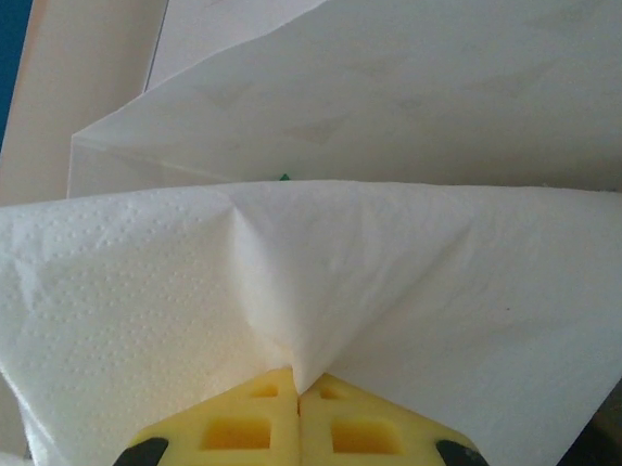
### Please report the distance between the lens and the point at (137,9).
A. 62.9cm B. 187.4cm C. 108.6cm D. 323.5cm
A

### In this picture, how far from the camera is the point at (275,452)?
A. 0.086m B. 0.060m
B

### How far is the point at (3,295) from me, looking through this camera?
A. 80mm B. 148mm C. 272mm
A

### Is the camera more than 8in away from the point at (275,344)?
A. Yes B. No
B

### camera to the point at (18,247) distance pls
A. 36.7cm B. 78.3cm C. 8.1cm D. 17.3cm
C

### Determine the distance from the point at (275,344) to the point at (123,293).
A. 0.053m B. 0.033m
B

